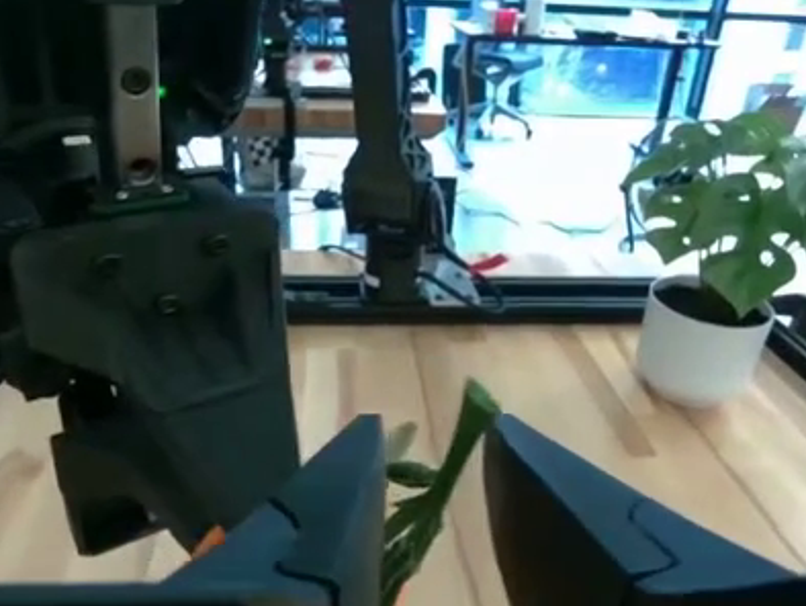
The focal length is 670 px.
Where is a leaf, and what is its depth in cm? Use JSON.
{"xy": [745, 277], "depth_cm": 43.9}
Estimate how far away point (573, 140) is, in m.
4.59
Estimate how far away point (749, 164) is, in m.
0.45
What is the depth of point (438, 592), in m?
0.38
